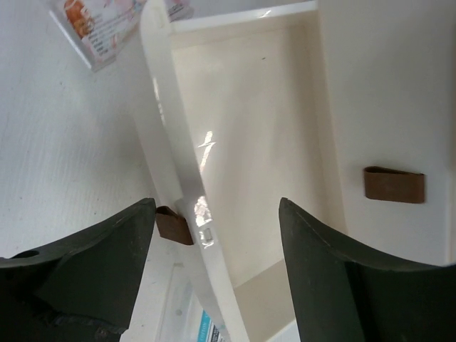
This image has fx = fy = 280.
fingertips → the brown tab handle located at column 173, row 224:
5cm.
